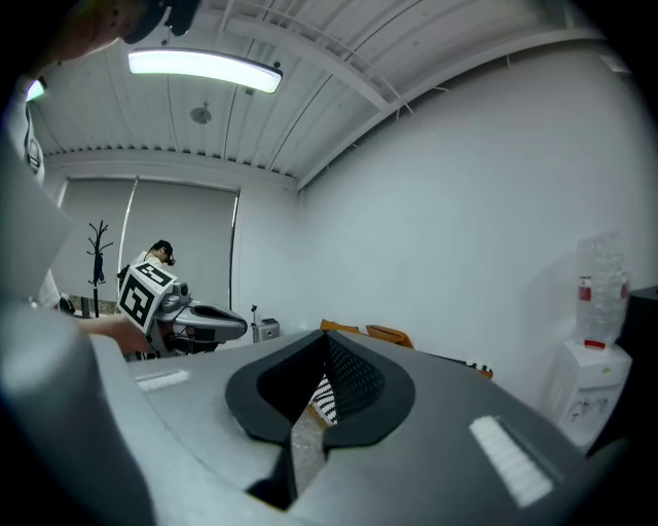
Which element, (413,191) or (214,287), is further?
(214,287)

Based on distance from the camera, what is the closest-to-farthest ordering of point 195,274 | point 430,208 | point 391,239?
point 430,208 < point 391,239 < point 195,274

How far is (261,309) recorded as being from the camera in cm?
223.1

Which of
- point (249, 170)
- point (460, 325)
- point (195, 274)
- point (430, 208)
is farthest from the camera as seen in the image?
point (249, 170)

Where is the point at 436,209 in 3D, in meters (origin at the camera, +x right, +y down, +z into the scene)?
(0.799, -0.371, 0.983)

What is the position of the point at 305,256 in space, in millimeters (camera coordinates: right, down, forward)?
(-350, -46, 2428)

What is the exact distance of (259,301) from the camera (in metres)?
2.231

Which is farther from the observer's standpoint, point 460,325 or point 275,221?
point 275,221

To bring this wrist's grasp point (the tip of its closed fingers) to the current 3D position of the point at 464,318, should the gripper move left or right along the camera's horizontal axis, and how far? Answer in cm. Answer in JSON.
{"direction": "right", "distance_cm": 88.5}

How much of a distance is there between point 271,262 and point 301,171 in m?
1.651

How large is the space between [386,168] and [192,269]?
283.7 centimetres

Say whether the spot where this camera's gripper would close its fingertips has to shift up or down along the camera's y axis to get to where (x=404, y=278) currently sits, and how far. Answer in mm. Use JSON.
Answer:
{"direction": "down", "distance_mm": 105}

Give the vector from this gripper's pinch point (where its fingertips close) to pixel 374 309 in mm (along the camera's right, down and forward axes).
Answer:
(439, 415, 1261)

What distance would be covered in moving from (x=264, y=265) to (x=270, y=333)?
1026 millimetres

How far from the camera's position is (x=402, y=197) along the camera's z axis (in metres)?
1.218

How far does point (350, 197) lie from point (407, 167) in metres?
0.732

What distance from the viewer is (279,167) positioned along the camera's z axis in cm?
235.2

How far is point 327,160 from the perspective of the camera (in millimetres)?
1931

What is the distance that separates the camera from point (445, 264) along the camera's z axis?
3.016 ft

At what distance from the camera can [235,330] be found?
0.203 m

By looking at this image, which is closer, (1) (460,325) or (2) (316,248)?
(1) (460,325)

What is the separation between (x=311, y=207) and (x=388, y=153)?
1.440m

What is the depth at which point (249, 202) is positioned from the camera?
7.465 ft

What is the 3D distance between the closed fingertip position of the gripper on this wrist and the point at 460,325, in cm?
117.0

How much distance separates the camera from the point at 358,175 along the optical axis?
1659 mm

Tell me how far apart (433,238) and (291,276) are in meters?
2.107

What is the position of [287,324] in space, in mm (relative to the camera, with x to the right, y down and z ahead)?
(-668, 1068, 2402)
